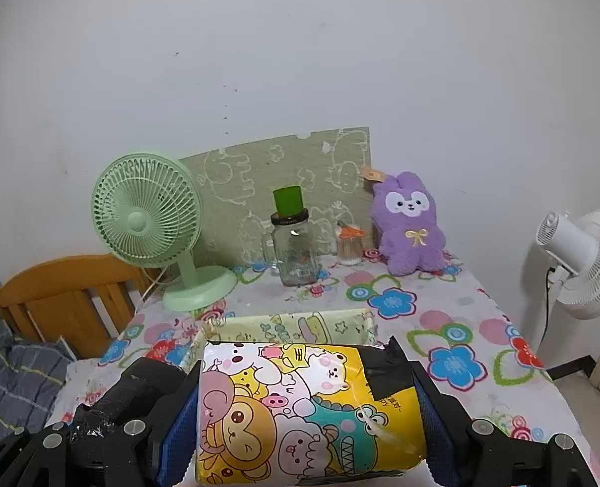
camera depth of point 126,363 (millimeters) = 435
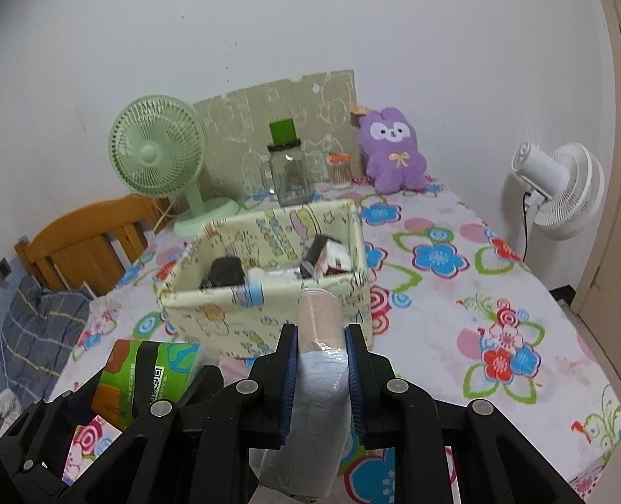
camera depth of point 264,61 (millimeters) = 551
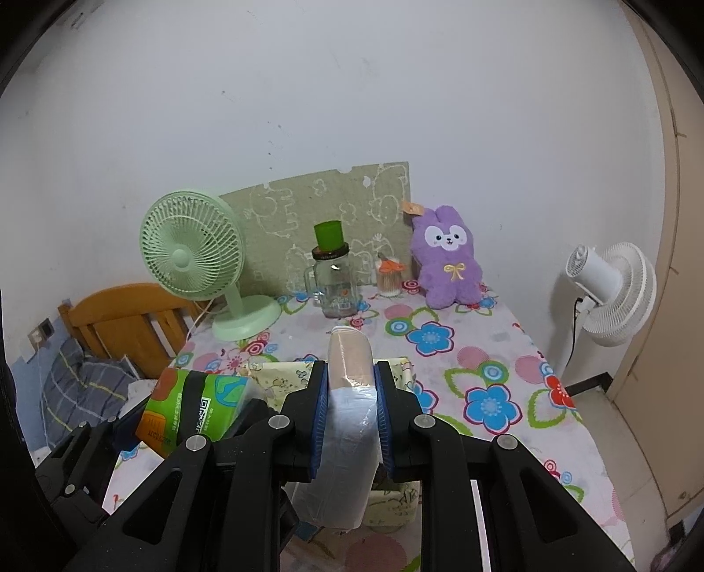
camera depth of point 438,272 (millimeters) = 502
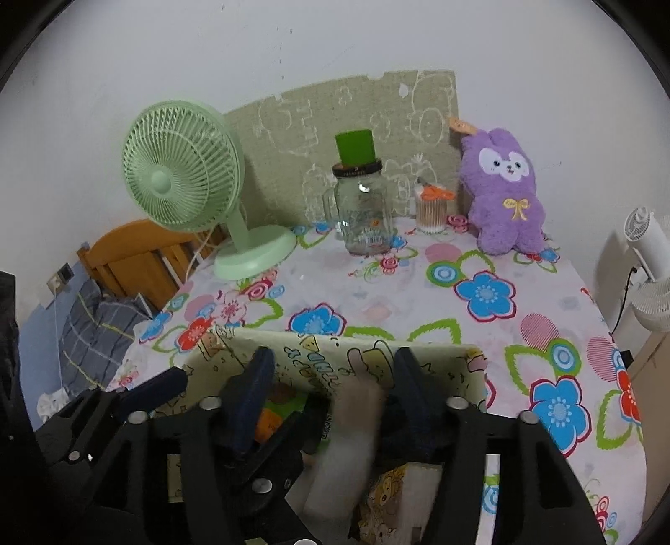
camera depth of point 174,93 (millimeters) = 366
